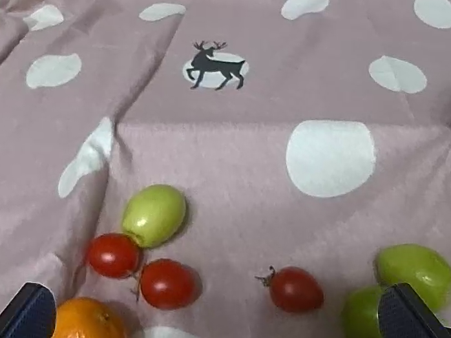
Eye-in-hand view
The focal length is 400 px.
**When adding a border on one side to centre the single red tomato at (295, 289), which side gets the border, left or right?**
Right.

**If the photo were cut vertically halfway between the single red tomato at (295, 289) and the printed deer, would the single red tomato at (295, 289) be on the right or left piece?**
Right.

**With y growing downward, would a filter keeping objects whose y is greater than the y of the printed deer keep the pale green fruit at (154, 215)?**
Yes.

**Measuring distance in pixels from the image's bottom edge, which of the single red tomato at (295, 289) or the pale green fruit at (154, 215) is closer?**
The single red tomato.

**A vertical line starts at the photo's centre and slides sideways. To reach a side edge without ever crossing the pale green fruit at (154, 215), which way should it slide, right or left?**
Right.

